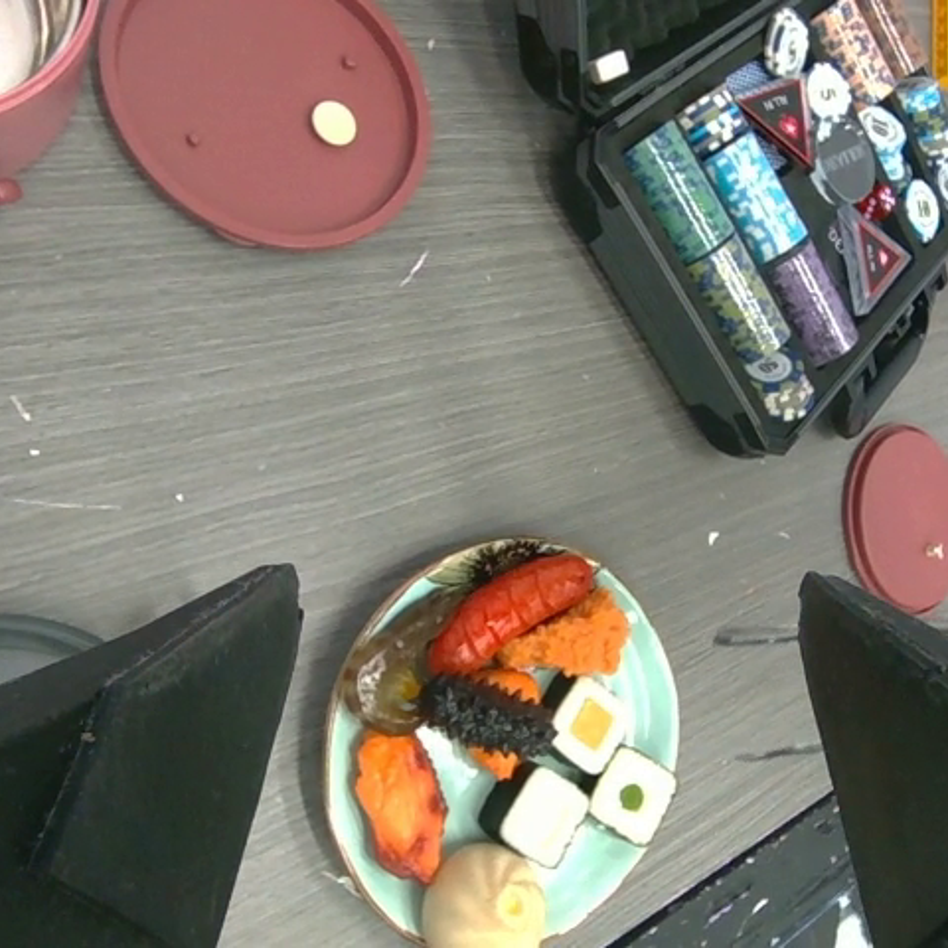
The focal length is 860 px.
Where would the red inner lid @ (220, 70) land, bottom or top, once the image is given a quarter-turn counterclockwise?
bottom
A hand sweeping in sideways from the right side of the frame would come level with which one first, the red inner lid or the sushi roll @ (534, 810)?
the sushi roll
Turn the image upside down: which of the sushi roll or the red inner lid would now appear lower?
the red inner lid
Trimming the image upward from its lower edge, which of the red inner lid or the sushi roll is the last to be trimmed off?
the red inner lid
